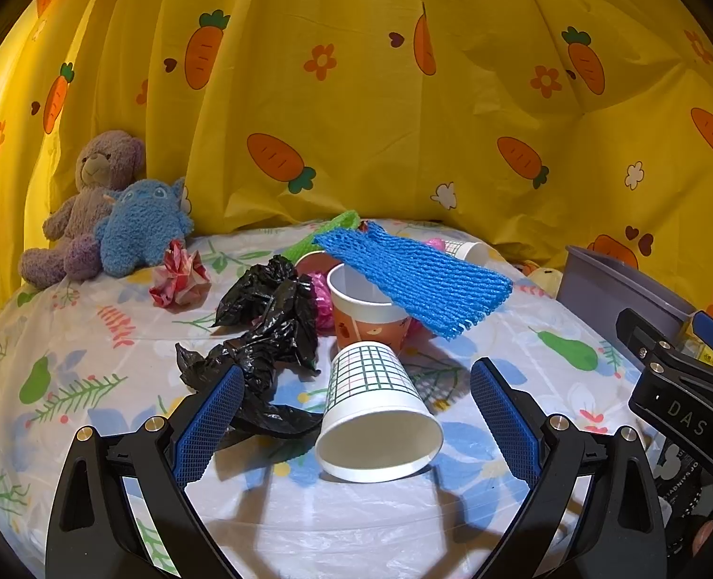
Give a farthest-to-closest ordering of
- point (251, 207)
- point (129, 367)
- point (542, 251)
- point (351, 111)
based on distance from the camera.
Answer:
point (542, 251)
point (251, 207)
point (351, 111)
point (129, 367)

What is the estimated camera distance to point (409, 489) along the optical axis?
0.464 feet

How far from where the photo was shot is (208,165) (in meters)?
0.420

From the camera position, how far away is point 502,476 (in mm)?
142

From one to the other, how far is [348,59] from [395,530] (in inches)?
24.61

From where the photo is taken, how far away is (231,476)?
0.139 meters

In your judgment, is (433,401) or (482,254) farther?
(482,254)

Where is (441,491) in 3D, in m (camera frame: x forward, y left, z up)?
(0.138, -0.052, -0.123)

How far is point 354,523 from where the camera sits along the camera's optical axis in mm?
120

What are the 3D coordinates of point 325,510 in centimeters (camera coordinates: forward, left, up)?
(12.7, 1.7, -12.6)

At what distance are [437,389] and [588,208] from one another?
0.647 meters

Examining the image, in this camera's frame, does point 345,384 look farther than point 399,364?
No

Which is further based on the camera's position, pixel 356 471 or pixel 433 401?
pixel 433 401

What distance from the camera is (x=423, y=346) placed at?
268mm

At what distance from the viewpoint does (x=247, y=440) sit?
0.165 m

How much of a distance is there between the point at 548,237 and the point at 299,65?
2.365ft

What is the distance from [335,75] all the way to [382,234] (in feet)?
1.294

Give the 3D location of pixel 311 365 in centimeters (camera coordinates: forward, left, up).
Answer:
(22.3, 3.6, -6.1)

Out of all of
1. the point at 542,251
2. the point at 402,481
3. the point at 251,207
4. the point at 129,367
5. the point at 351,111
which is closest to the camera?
the point at 402,481

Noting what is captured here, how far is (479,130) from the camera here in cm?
53.1

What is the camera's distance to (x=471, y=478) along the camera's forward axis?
144 millimetres

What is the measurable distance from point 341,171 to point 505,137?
0.392 meters

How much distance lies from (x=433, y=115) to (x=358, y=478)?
1.740 feet
